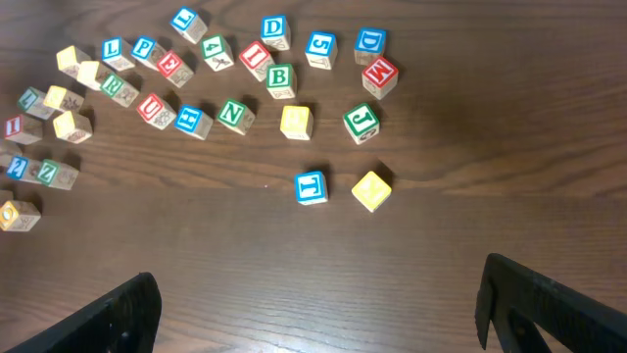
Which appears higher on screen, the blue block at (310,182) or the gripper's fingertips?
The blue block at (310,182)
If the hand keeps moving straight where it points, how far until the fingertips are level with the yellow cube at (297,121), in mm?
281
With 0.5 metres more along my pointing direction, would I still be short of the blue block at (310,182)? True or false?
False
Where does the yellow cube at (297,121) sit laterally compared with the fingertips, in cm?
left by 1.7
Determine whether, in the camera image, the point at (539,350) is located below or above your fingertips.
Below
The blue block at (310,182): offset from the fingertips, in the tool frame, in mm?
left by 2, then down by 79, then forward by 236
